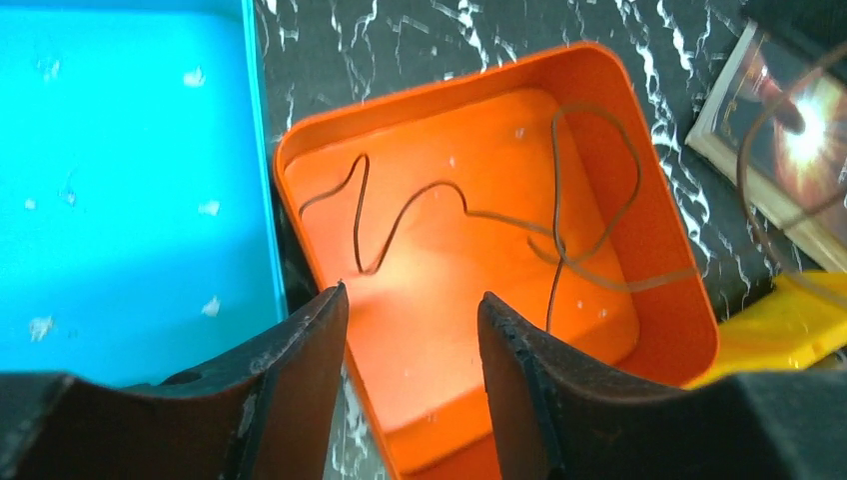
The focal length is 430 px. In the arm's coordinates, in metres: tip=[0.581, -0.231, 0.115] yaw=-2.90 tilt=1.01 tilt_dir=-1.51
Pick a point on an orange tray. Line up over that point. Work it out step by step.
Orange tray: pixel (459, 130)
Going straight down, the gripper lands at: (365, 293)
Error right in the picture ≈ 0.054 m
Error up in the picture ≈ 0.095 m
Picture right, in the arm's axes = (cos(yaw), sin(yaw)) = (cos(-2.90), sin(-2.90)) = (-0.971, -0.239)
Picture up, in the arm's axes = (-sin(yaw), cos(yaw)) = (0.239, -0.971)
Move = error right · picture right + error up · picture up = 0.054 · (-0.971, -0.239) + 0.095 · (0.239, -0.971) = (-0.030, -0.105) m
Goal = tip + move = (0.581, -0.231) + (-0.030, -0.105) = (0.551, -0.336) m
Length of the move = √((-0.030)² + (-0.105)²) = 0.109 m
Lined up already (within 0.02 m)? 0.109 ≥ 0.02, so no
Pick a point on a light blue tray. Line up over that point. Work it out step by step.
Light blue tray: pixel (142, 272)
Going straight down, the gripper lands at: (365, 293)
Error right in the picture ≈ -0.109 m
Error up in the picture ≈ 0.009 m
Picture right, in the arm's axes = (cos(yaw), sin(yaw)) = (cos(-2.90), sin(-2.90)) = (-0.971, -0.239)
Picture up, in the arm's axes = (-sin(yaw), cos(yaw)) = (0.239, -0.971)
Move = error right · picture right + error up · picture up = -0.109 · (-0.971, -0.239) + 0.009 · (0.239, -0.971) = (0.108, 0.017) m
Goal = tip + move = (0.581, -0.231) + (0.108, 0.017) = (0.689, -0.214) m
Length of the move = √(0.108² + 0.017²) = 0.109 m
Lined up already (within 0.02 m)? 0.109 ≥ 0.02, so no
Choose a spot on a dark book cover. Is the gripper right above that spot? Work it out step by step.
Dark book cover: pixel (798, 157)
Going straight down, the gripper lands at: (365, 293)
Error right in the picture ≈ 0.314 m
Error up in the picture ≈ 0.098 m
Picture right, in the arm's axes = (cos(yaw), sin(yaw)) = (cos(-2.90), sin(-2.90)) = (-0.971, -0.239)
Picture up, in the arm's axes = (-sin(yaw), cos(yaw)) = (0.239, -0.971)
Move = error right · picture right + error up · picture up = 0.314 · (-0.971, -0.239) + 0.098 · (0.239, -0.971) = (-0.281, -0.170) m
Goal = tip + move = (0.581, -0.231) + (-0.281, -0.170) = (0.300, -0.401) m
Length of the move = √((-0.281)² + (-0.170)²) = 0.328 m
Lined up (within 0.02 m)? 0.328 ≥ 0.02, so no
